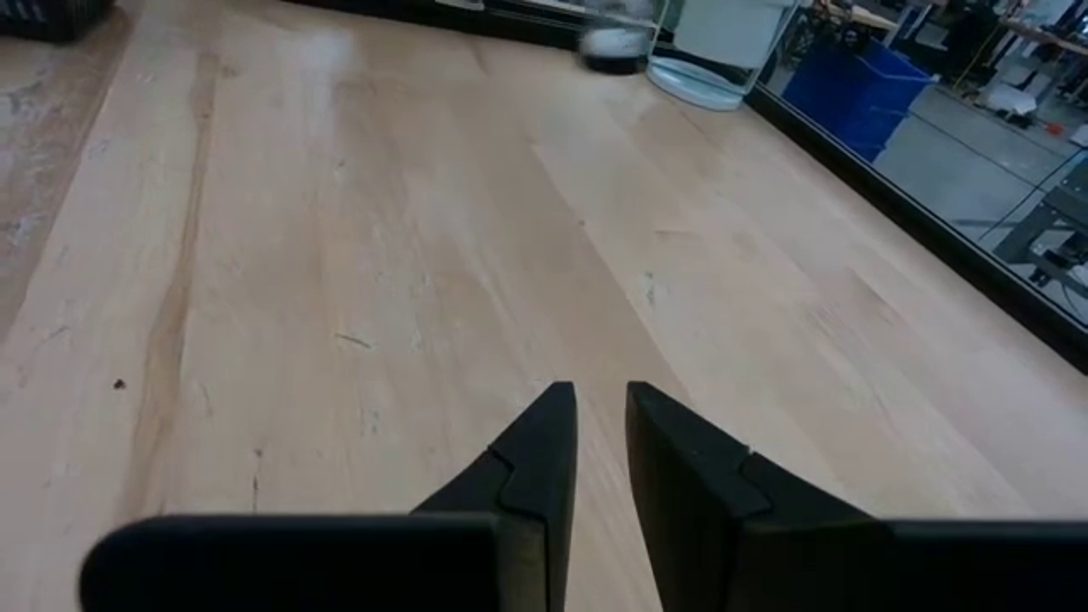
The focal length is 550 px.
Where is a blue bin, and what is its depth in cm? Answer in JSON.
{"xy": [855, 90], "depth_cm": 270.2}
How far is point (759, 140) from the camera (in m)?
0.516
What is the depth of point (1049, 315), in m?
0.366
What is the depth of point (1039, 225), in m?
2.114
